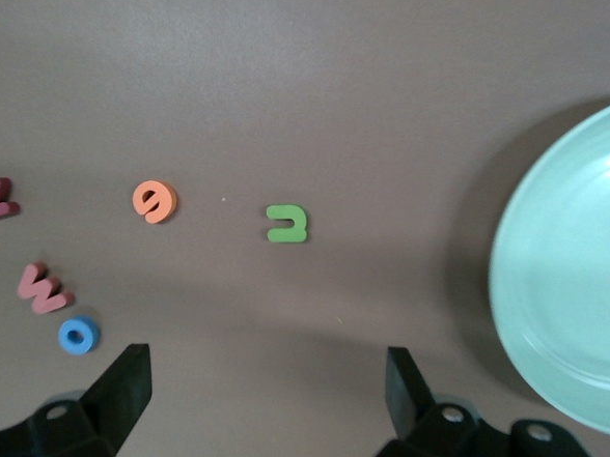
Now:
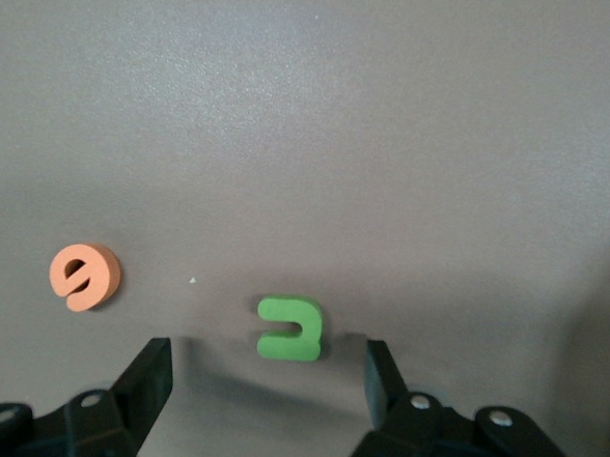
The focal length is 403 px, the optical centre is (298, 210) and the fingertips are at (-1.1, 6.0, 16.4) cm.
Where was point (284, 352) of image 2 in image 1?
[283, 237]
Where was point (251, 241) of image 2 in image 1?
[259, 171]
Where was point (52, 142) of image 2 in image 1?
[123, 116]
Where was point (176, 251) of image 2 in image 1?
[212, 181]
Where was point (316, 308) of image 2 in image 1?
[303, 210]
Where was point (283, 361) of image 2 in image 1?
[283, 242]
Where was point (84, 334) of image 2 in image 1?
[157, 238]
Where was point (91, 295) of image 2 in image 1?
[160, 213]
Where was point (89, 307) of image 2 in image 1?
[159, 220]
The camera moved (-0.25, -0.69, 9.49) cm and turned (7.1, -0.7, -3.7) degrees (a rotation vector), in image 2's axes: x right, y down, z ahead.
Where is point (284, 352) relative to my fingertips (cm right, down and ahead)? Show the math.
Same point in image 1: (283, 237)
Lens distortion: small
Corrected for the turn = (283, 237) rotated by (-7.1, 0.7, 3.7) degrees = (284, 287)
Disparity in y = 287 - 352 = -65 px
Pixels from centre = 287 - 210 = 77 px
Depth = (focal length * move down - pixels from centre * move ahead) / disparity = (403 * (-0.69) - 77 * 9.49) / (-65) = (-278.07 - 730.73) / (-65) = -1008.8 / (-65) = 15.5 cm
Right of the camera = (x - centre x) * depth / focal length = (284 - 298) * 15.5 / 403 = -0.5 cm
Down from the camera = (y - centre y) * depth / focal length = (352 - 210) * 15.5 / 403 = 5.5 cm
From the fingertips = (right, down, depth) - fingertips = (-0.5, 5.5, 15.5) - (-1.1, 6.0, 16.4) = (0.6, -0.5, -0.9) cm
Between the fingers? yes
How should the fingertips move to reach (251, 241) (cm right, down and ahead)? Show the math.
Same point in image 1: (259, 171)
Lens distortion: small
Corrected for the turn = (259, 171) rotated by (-7.1, 0.7, 3.7) degrees = (265, 219)
Disparity in y = 219 - 241 = -22 px
Pixels from centre = 219 - 210 = 9 px
Depth = (focal length * move down - pixels from centre * move ahead) / disparity = (403 * (-0.69) - 9 * 9.49) / (-22) = (-278.07 - 85.41) / (-22) = -363.48 / (-22) = 16.5 cm
Right of the camera = (x - centre x) * depth / focal length = (251 - 298) * 16.5 / 403 = -1.9 cm
Down from the camera = (y - centre y) * depth / focal length = (241 - 210) * 16.5 / 403 = 1.3 cm
From the fingertips = (right, down, depth) - fingertips = (-1.9, 1.3, 16.5) - (-1.1, 6.0, 16.4) = (-0.8, -4.7, 0.1) cm
Between the fingers? no
